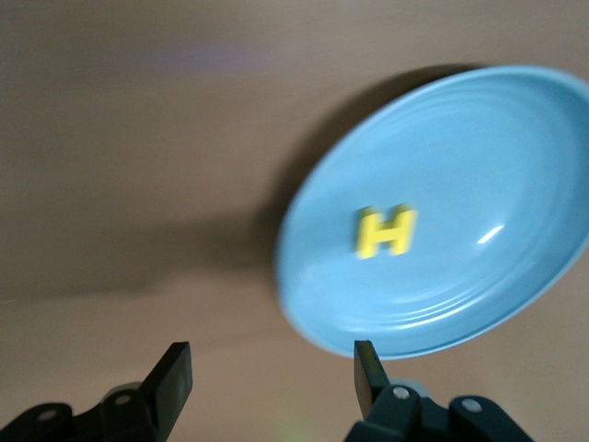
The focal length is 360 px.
[INFO] which nearer pixel (525,365) or pixel (343,196): Pixel (343,196).
[INFO] depth at the blue plate near (479,156): 19.2 cm.
[INFO] pixel (82,189) observed depth: 16.6 cm.
[INFO] depth at pixel (573,63): 17.8 cm.
